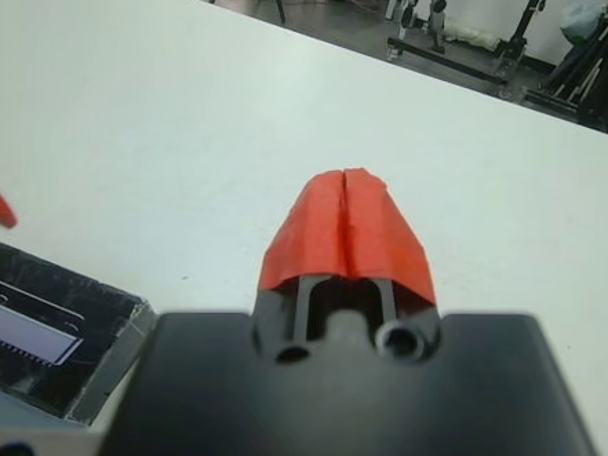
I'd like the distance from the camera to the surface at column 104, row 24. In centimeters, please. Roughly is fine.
54 cm
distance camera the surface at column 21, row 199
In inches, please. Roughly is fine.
12 in
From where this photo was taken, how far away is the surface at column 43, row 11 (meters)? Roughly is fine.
0.55 m
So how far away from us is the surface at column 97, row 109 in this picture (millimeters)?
392 mm
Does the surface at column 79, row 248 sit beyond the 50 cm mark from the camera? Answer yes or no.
No
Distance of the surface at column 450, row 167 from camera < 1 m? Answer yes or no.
Yes
